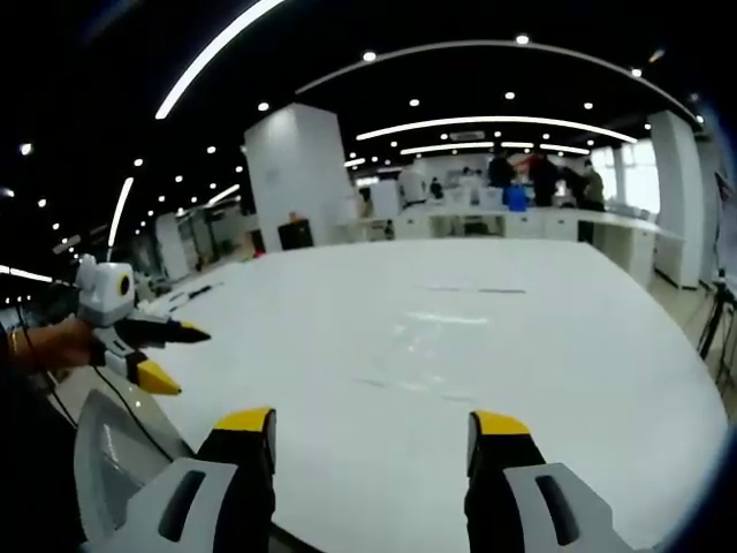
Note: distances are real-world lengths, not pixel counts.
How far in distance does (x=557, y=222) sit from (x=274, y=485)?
2711mm

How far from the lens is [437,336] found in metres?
0.42

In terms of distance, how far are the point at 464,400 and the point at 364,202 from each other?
2777mm

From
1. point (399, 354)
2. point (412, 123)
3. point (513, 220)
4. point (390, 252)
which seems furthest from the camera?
point (412, 123)

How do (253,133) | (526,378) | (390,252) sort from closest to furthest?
(526,378)
(390,252)
(253,133)

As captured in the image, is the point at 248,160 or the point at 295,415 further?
the point at 248,160

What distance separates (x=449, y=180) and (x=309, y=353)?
5.63 m

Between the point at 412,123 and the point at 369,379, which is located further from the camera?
the point at 412,123

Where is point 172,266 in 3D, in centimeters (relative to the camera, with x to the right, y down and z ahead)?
(-426.7, -59.8, 399.5)

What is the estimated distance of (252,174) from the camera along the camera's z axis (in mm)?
2699

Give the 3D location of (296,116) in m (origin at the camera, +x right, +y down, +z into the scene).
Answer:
(-0.856, -2.092, 2.226)

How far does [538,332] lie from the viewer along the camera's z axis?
361 millimetres

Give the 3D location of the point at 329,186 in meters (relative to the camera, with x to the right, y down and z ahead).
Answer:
(-0.502, -1.383, 2.877)

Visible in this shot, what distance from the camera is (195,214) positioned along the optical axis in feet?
13.75

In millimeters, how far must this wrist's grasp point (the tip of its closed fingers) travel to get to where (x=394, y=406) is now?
188

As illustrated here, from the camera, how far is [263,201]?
277.0 centimetres

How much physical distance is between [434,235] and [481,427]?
2.66 m

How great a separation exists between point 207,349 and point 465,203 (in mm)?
2428

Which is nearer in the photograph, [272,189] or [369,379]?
[369,379]

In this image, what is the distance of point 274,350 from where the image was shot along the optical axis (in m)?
0.46

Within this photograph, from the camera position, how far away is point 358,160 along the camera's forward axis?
4.98 m

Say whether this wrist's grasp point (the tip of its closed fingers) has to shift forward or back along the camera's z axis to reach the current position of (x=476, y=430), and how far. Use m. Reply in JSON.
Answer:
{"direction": "back", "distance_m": 0.050}

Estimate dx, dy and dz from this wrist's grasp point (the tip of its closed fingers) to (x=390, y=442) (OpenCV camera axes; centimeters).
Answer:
(1.3, 11.3, 11.1)

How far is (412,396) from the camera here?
30.1cm

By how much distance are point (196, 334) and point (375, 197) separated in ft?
8.21

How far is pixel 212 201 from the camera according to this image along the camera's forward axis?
4.39 meters

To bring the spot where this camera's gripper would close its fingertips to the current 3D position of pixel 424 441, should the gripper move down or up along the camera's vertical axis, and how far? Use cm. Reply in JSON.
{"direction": "down", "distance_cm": 11.0}
